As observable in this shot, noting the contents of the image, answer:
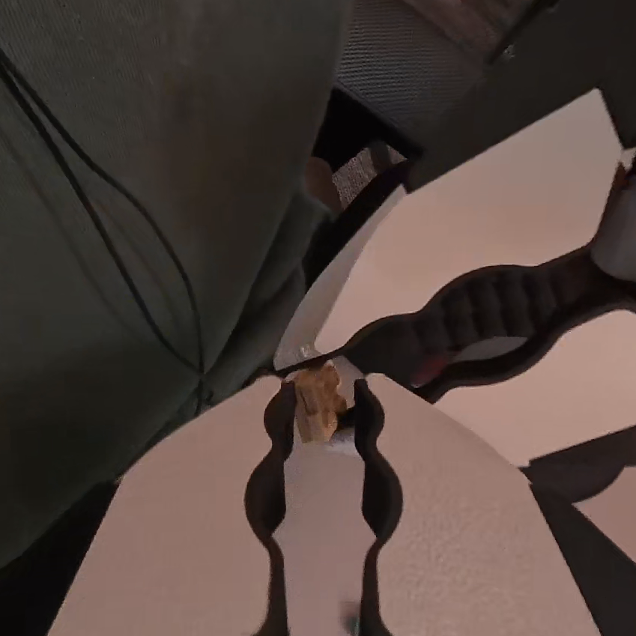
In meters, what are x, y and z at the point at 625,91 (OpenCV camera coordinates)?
(0.057, -0.040, 0.121)

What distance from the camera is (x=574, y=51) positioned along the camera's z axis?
4.82 inches

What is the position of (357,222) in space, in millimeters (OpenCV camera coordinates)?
(19, -41, 299)

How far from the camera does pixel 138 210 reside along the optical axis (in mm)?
183

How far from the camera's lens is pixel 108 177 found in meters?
0.171

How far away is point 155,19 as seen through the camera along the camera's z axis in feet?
0.545

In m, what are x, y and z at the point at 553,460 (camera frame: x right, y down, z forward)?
(0.054, 0.034, 0.133)

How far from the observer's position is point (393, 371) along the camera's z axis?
0.240 meters

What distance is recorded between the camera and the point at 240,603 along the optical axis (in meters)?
0.070

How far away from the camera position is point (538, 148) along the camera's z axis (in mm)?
126

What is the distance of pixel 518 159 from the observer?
128 millimetres

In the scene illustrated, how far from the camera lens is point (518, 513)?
0.085m
